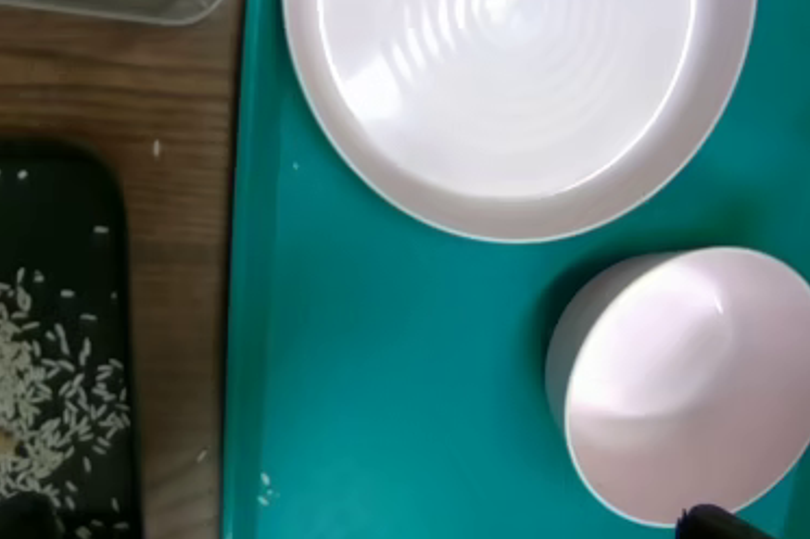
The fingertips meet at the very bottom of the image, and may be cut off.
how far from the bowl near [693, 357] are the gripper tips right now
27.7 cm
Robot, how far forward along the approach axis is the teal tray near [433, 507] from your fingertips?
17.6 cm
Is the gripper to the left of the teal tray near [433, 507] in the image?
yep
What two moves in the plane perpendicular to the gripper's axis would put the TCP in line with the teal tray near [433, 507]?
3.0 cm right, 16.5 cm down
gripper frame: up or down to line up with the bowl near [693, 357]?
down
